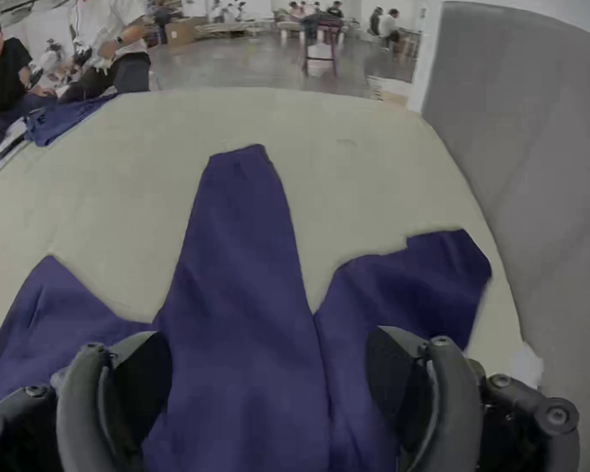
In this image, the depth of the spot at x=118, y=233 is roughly 28.6 centimetres.
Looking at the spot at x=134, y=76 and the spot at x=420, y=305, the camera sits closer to the spot at x=420, y=305.
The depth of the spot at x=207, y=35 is 535.1 centimetres.
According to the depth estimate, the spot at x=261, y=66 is 276.8 centimetres from the camera.
